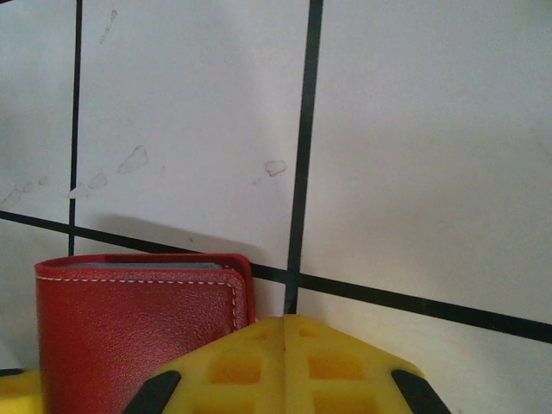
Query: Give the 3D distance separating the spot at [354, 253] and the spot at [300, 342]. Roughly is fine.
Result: About 26 millimetres apart.
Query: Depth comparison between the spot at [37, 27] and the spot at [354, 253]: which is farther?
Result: That's the spot at [37, 27].
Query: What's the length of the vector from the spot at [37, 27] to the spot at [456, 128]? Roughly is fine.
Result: Just about 169 millimetres.
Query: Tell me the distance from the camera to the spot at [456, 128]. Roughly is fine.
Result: 74 millimetres from the camera.
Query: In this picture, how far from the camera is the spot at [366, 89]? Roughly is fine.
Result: About 83 millimetres.
